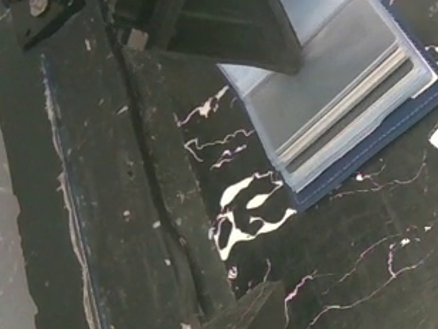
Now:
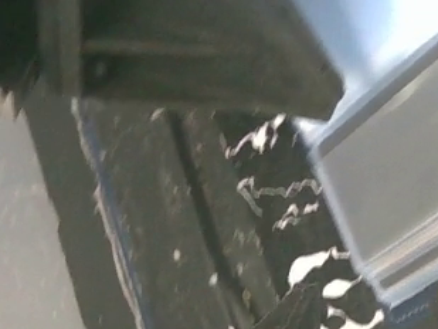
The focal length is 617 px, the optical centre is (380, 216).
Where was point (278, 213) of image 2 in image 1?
[215, 157]
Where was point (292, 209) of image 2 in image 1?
[227, 152]
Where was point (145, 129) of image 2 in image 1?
[111, 123]
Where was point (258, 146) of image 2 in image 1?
[204, 114]
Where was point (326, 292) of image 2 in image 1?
[249, 206]
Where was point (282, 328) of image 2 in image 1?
on the gripper
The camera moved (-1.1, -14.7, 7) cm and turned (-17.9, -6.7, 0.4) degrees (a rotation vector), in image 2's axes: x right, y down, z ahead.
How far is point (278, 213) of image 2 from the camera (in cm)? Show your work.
Match in image 1: (215, 157)
Lens distortion: small
Corrected for the turn = (215, 157) rotated by (17.9, 6.7, -0.4) degrees = (279, -45)
Parallax in y = -45 - 213 = -258 px
Pixels from centre = -45 - 216 = -261 px
Depth = (focal length · move down - pixels from centre · move ahead) / parallax = (617 · (-14.7) - (-261) · 7) / (-258) = (-9069.9 - (-1827)) / (-258) = -7242.9 / (-258) = 28.1 cm
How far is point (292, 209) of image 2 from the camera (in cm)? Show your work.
Match in image 1: (227, 152)
Lens distortion: small
Corrected for the turn = (227, 152) rotated by (17.9, 6.7, -0.4) degrees = (291, -52)
Parallax in y = -52 - 209 = -261 px
Pixels from centre = -52 - 216 = -268 px
Depth = (focal length · move down - pixels from centre · move ahead) / parallax = (617 · (-14.7) - (-268) · 7) / (-261) = (-9069.9 - (-1876)) / (-261) = -7193.9 / (-261) = 27.6 cm
